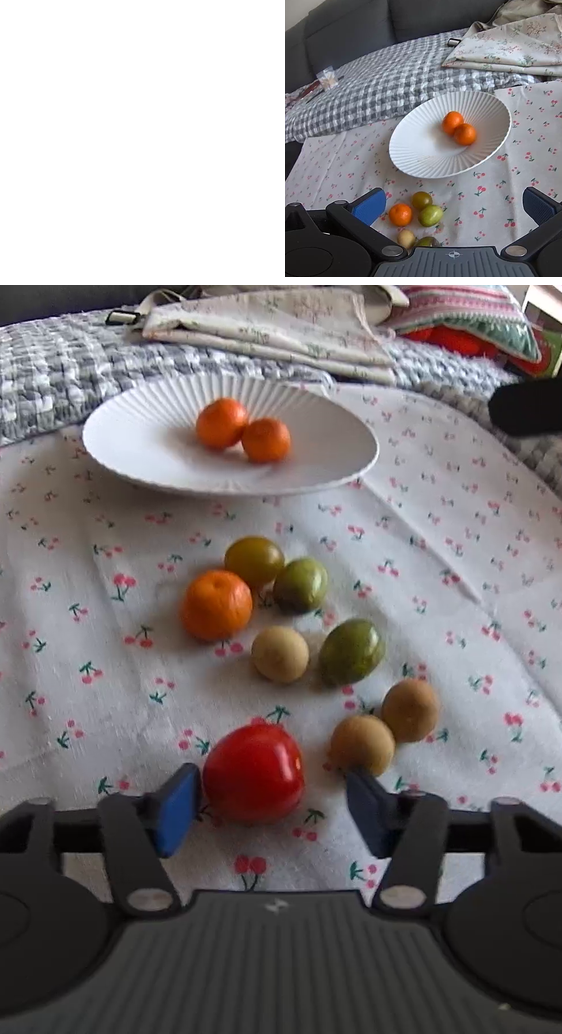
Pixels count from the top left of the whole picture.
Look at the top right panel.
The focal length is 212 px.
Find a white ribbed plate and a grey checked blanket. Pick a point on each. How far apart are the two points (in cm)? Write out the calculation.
White ribbed plate: pixel (412, 152), depth ≈ 36.5 cm
Grey checked blanket: pixel (386, 84), depth ≈ 52.6 cm
Difference in the image plane ≈ 19.7 cm
Depth difference = 52.6 − 36.5 = 16.1 cm
Straight-line distance = √(difference in the image plane² + depth difference²) = √(19.7² + 16.1²) = 25.4 cm
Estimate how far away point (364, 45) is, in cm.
90.2
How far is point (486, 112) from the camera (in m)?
0.379
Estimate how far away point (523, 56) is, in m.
0.462
